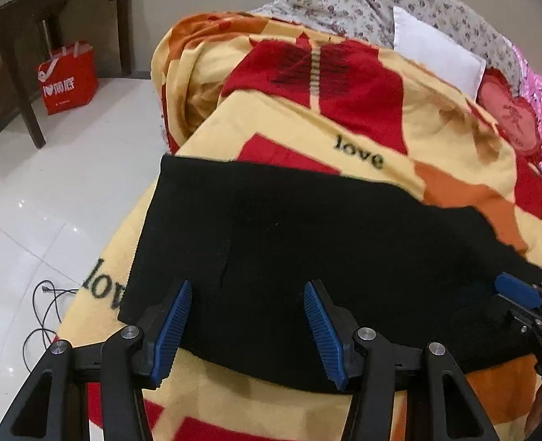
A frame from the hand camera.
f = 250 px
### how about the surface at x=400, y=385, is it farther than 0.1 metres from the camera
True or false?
False

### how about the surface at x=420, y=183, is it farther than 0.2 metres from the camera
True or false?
True

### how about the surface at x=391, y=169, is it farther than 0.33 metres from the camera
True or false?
False

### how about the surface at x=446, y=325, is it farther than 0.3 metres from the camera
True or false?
False

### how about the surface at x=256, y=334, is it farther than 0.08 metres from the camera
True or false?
True

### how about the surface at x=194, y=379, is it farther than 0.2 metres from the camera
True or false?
False

